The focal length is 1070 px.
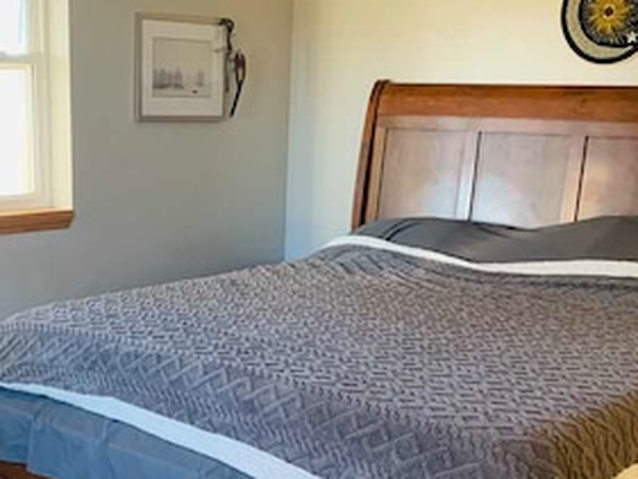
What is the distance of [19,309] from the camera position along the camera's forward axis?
396cm

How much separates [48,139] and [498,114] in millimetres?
1742

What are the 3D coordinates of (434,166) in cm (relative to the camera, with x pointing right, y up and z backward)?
(46, 29, -444)

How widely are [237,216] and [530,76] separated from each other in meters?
1.37

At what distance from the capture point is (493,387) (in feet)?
8.24

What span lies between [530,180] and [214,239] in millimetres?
1368

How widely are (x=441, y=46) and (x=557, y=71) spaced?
512 millimetres

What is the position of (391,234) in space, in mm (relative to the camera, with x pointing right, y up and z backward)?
(274, 14, -4219)

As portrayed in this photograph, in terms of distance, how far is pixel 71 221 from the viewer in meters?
4.08

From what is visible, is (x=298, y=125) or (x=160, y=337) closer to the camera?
(x=160, y=337)

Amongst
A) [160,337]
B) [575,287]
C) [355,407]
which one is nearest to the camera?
[355,407]

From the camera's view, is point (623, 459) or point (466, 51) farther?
point (466, 51)

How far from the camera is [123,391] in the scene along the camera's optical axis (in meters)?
2.73

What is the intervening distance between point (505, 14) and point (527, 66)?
23cm

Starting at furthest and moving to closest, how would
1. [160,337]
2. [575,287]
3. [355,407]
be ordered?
[575,287], [160,337], [355,407]

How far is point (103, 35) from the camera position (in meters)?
4.09

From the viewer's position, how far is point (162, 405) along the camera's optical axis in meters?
2.65

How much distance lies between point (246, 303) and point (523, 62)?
5.60 feet

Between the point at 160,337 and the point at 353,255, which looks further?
the point at 353,255

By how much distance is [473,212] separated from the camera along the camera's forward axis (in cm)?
434

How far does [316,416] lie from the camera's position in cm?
239

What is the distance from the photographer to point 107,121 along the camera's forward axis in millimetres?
4167

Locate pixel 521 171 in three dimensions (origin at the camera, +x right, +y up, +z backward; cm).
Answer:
(76, 25, -422)
